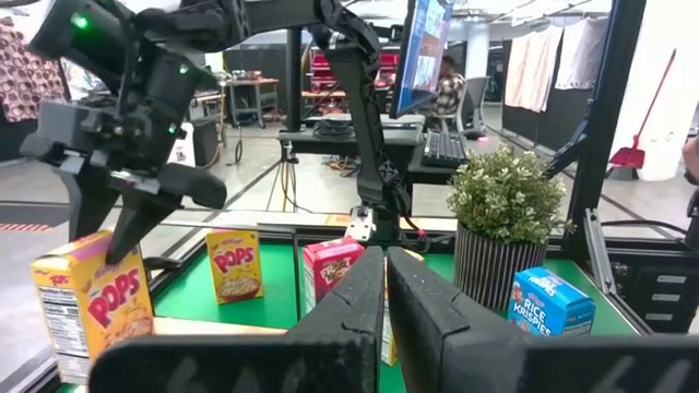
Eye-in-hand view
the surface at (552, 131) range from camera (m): 4.352
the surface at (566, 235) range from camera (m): 0.674
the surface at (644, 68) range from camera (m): 3.291
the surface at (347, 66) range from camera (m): 0.546
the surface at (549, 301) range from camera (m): 0.360
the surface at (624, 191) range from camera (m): 3.411
